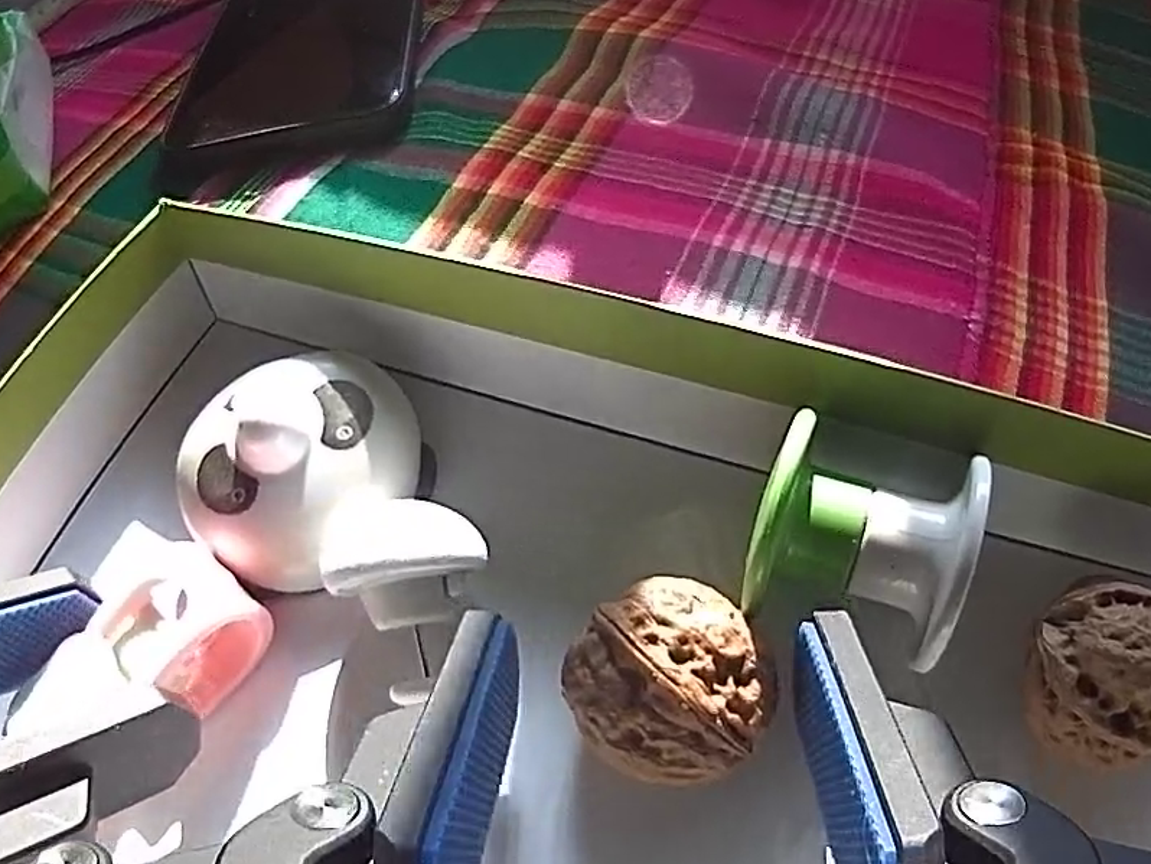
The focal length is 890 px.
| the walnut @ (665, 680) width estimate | 0.027 m |
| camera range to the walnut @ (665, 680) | 0.112 m |
